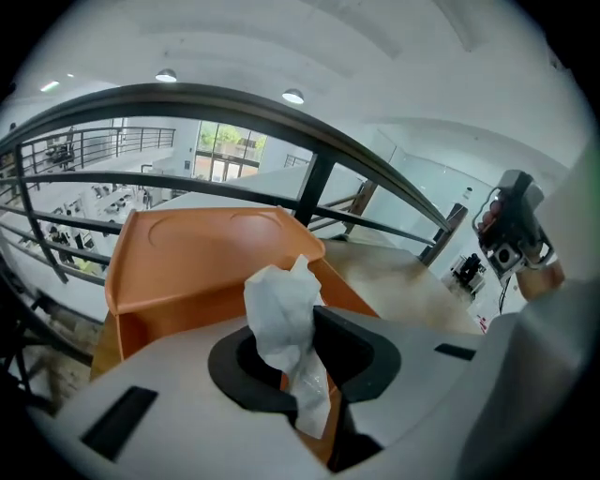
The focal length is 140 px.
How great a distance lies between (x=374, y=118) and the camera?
2.51 metres

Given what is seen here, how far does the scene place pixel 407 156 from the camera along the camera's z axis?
3.62 meters

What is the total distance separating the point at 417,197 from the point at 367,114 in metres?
3.81

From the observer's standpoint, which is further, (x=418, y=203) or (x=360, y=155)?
(x=418, y=203)

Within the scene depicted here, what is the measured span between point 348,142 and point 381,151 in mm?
4581

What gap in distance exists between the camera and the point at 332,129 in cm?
29.3

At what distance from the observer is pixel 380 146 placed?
3.38m

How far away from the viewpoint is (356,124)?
9.837ft

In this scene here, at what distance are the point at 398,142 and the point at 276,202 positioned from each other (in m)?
5.03

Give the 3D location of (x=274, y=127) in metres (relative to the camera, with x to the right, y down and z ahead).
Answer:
(-0.058, -0.253, 0.264)

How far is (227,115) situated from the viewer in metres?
0.22

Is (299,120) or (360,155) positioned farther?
(360,155)

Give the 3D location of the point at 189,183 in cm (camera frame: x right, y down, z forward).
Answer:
(-27.2, -14.1, 28.4)

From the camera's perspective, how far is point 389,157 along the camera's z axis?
3656 millimetres

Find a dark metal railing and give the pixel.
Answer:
[282,108]

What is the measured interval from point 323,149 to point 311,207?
18.1 centimetres

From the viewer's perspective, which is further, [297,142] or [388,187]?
[388,187]

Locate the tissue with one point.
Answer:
(279, 300)

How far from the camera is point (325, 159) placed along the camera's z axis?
0.37 meters
